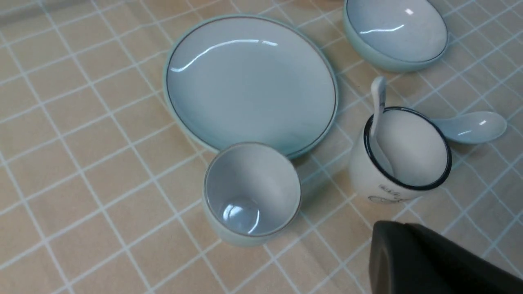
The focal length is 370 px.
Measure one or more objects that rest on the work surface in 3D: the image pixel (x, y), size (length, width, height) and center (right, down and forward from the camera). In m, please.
white cup: [252, 191]; [0.074, 0.070, 0.079]; [-0.012, 0.047, 0.294] m

